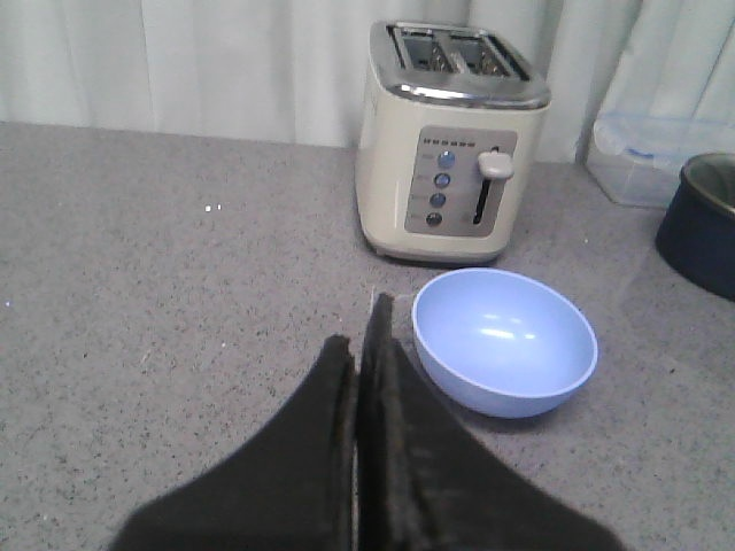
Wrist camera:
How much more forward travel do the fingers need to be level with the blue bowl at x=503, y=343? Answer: 30.7 cm.
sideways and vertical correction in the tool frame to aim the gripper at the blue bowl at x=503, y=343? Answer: Right 11.5 cm and down 15.9 cm.
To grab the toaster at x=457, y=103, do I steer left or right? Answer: Right.
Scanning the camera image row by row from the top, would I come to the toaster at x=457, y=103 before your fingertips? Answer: Yes.
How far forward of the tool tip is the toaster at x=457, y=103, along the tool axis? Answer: 36.4 cm.
